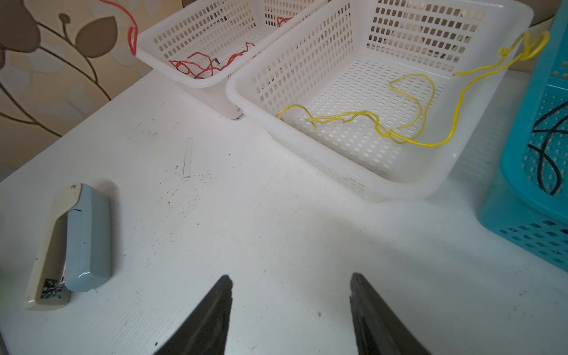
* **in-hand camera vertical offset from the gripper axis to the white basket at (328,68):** up: 82 mm
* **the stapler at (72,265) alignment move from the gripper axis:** left: 259 mm, down: 112 mm
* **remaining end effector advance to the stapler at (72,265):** 106 mm
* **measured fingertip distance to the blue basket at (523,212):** 208 mm
